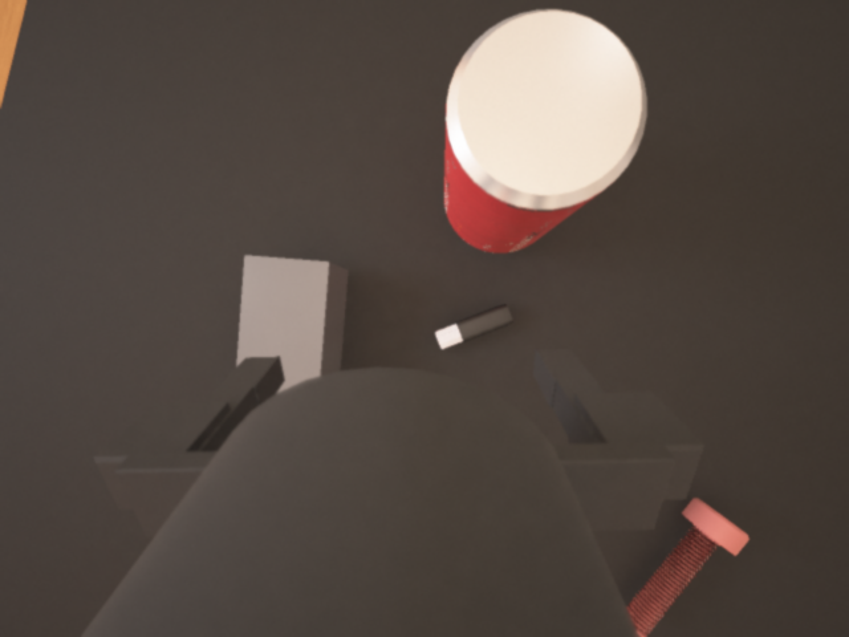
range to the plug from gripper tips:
10 cm
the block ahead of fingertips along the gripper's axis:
7 cm
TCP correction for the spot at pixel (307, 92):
7 cm to the left, 12 cm up
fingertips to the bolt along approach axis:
2 cm
